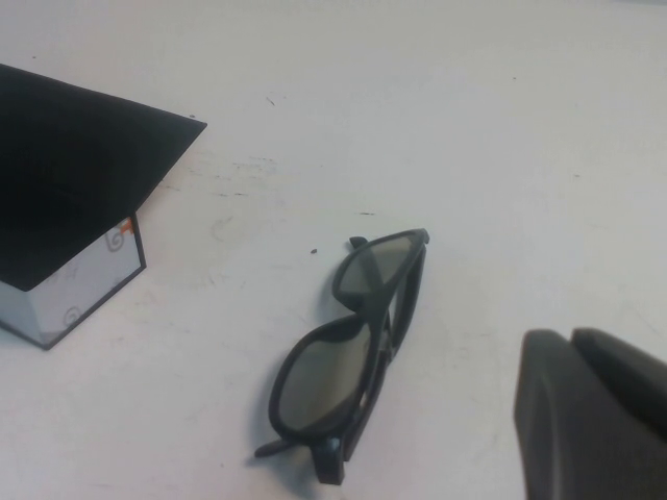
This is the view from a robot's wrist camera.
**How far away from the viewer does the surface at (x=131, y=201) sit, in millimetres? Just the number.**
307

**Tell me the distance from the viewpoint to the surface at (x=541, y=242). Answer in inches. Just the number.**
14.1

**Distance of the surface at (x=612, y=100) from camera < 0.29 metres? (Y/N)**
N

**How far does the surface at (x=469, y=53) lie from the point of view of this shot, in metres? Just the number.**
0.562

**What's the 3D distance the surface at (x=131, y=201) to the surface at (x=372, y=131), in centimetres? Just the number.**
20.1

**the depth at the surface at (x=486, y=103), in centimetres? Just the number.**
48.8

